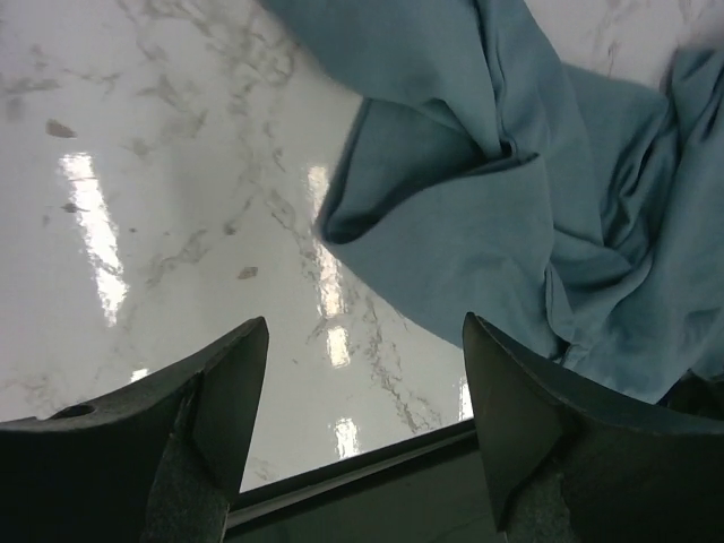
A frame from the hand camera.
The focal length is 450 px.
1. Find the depth of pixel (x=363, y=240).
24 centimeters
2. Camera distance of pixel (x=114, y=354)?
22 centimeters
3. depth of pixel (x=687, y=186)
28 centimeters
4. How far does the camera sit from pixel (x=669, y=391)?
41 centimeters
5. Calculate the distance from pixel (x=687, y=186) to pixel (x=669, y=391).
22 centimeters
